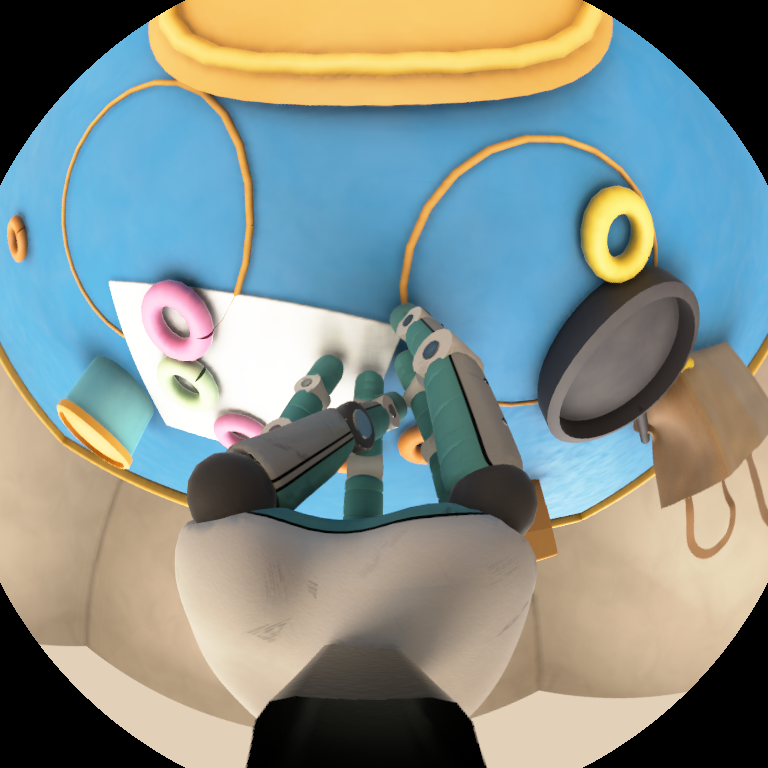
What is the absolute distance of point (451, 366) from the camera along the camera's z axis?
70 mm

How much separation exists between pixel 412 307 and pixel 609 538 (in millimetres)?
2482

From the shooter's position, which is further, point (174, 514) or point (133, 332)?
point (174, 514)

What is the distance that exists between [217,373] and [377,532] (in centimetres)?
18.3

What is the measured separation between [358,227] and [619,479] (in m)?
0.719

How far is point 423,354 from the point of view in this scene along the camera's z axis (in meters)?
0.083

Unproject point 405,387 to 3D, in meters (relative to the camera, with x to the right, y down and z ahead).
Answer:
(0.012, 0.002, 0.142)

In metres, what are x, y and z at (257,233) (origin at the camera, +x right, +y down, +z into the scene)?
(-0.063, -0.075, 0.104)

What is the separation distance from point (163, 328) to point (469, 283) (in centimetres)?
19.2

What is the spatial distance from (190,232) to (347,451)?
5.53 inches

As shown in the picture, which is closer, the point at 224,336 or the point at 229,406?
the point at 224,336

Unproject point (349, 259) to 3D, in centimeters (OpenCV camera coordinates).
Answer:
(-1.7, -6.1, 11.8)

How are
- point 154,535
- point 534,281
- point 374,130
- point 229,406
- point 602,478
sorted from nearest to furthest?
point 374,130 < point 534,281 < point 229,406 < point 602,478 < point 154,535

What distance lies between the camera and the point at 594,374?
0.162 metres

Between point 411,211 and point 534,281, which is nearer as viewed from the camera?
point 411,211

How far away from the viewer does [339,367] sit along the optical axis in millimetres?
149

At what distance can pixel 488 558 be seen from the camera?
0.093 ft

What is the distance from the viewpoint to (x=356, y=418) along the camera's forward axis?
0.084m

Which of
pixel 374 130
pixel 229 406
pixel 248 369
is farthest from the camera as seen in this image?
pixel 229 406

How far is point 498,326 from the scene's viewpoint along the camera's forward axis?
0.145m

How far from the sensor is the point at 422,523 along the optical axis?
34mm

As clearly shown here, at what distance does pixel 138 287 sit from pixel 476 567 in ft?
0.703

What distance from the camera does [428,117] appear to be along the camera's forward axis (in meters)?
0.067
